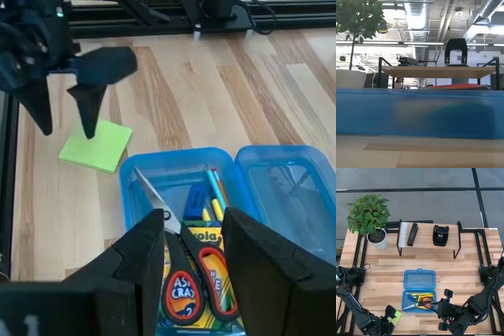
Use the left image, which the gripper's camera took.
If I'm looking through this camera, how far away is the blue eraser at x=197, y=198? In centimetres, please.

36.7

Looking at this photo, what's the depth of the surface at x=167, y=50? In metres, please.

0.551

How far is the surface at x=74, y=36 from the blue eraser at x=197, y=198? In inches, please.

15.0

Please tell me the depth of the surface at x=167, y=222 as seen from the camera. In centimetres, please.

31.8

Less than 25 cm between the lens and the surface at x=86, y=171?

No

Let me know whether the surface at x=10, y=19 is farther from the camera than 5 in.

Yes

